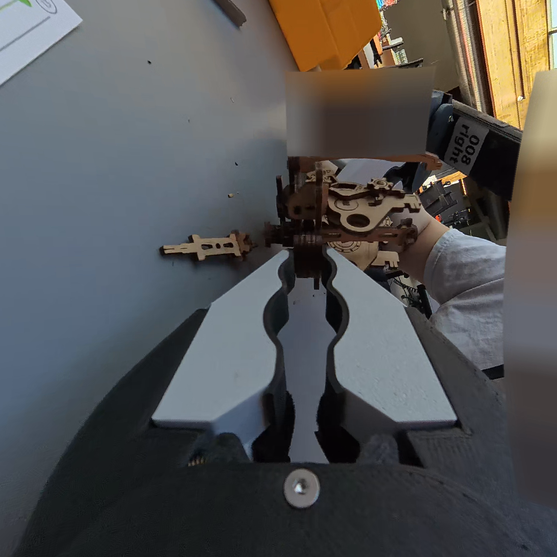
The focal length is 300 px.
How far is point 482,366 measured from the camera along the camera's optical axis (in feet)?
1.020

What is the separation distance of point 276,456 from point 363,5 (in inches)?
16.08

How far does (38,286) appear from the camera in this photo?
0.089 metres

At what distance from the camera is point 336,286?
10.3 centimetres

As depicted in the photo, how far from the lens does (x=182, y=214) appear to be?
141 millimetres

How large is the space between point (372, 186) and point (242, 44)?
0.184 metres

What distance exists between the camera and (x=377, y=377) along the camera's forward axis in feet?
0.232

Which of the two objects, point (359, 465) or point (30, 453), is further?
point (30, 453)

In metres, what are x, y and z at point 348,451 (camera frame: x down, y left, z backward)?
(0.105, -0.044, -0.179)

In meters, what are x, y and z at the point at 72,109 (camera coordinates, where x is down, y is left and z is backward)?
(-0.058, 0.068, -0.111)

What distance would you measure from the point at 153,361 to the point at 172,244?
2.42 inches

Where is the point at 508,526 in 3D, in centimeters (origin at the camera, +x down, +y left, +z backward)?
(3.8, -3.5, -4.2)

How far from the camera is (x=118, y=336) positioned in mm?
103

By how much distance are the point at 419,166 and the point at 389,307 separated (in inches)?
7.43

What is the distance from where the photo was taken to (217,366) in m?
0.079

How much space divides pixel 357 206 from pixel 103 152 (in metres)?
0.107

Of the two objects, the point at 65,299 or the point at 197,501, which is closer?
the point at 197,501

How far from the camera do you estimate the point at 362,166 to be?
0.181 meters

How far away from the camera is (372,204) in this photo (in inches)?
5.83

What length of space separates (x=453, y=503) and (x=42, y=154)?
13.3cm

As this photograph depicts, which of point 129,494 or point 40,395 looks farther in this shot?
point 40,395
